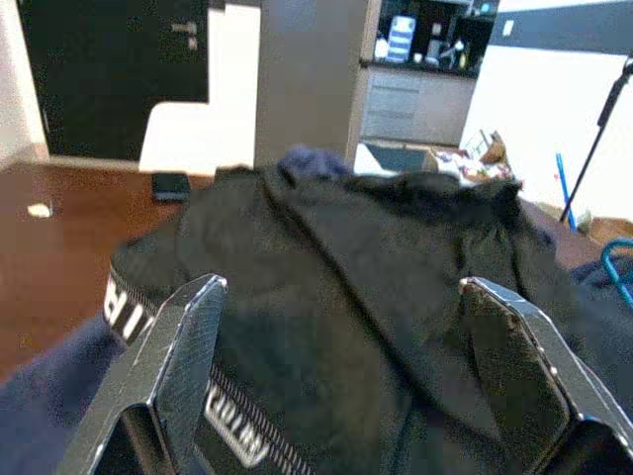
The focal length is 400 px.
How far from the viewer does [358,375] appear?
0.156 meters

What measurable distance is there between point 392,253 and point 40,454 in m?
0.237

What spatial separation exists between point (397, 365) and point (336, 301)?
0.128 feet

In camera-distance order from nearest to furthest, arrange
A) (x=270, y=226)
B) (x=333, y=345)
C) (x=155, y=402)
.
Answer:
(x=155, y=402) < (x=333, y=345) < (x=270, y=226)

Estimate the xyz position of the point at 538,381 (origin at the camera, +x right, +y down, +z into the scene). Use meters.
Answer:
(0.041, 0.027, 0.074)

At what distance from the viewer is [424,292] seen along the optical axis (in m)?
0.186

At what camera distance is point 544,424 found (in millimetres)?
71

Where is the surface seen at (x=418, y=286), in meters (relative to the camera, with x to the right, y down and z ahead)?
(0.047, 0.024, 0.189)

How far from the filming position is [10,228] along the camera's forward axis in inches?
20.44

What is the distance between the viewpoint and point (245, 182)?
25.4 cm

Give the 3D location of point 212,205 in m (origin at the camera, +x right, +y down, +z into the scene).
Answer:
(-0.064, -0.018, 0.241)

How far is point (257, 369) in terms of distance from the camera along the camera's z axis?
16.1cm

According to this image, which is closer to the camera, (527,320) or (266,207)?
(527,320)

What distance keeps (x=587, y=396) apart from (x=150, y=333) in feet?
0.260

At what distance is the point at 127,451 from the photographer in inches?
2.52

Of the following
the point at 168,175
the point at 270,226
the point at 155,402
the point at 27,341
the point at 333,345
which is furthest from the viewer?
the point at 168,175

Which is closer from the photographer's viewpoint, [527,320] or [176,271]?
[527,320]

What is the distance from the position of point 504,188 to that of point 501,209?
0.013 metres

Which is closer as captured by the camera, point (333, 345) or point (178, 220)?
point (333, 345)

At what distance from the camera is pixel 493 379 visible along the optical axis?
91 mm

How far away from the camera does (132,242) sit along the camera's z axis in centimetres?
24.5

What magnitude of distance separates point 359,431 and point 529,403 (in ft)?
0.263

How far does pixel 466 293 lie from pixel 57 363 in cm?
26.7
